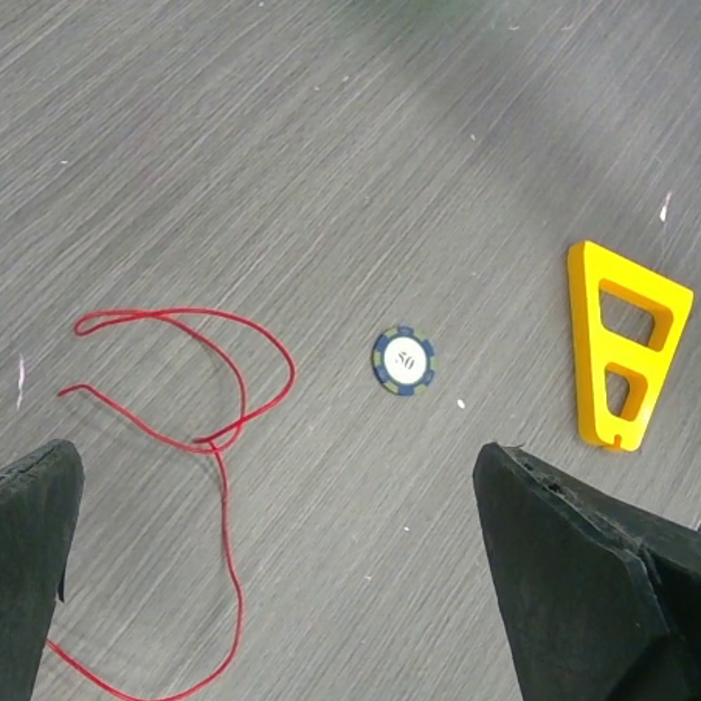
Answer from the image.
### Listing them right to left as the camera sees them, which should I name first, the small round chip at column 404, row 349 or the yellow plastic triangle?
the yellow plastic triangle

### Which half of the photo should I crop off to remove the yellow plastic triangle, right or left?
right

### If the camera image were accidentally flipped horizontally once, which side of the gripper would the small round chip at column 404, row 349 be on, left or right?
left

